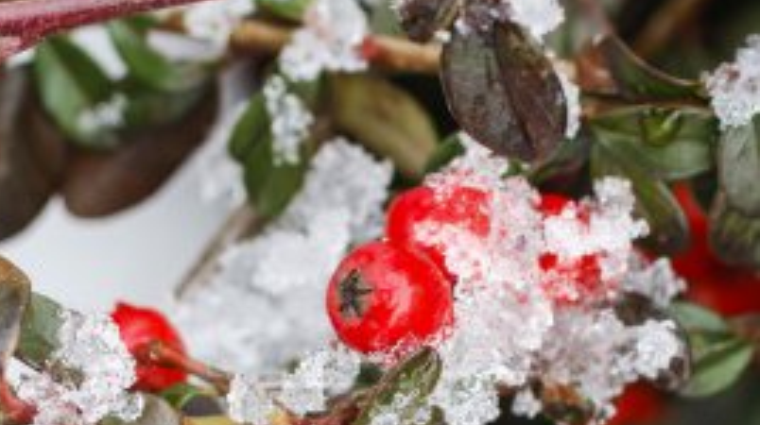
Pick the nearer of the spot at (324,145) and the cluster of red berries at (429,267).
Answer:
the cluster of red berries at (429,267)
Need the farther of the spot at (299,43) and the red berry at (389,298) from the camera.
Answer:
the spot at (299,43)
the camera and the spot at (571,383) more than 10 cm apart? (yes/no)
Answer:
yes
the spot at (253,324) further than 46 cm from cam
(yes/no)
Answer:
no
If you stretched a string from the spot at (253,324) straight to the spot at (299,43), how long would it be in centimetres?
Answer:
1.9 cm
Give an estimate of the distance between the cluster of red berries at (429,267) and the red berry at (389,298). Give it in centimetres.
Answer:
0.4 cm
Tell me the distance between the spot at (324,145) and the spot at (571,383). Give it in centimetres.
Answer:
3.3 cm
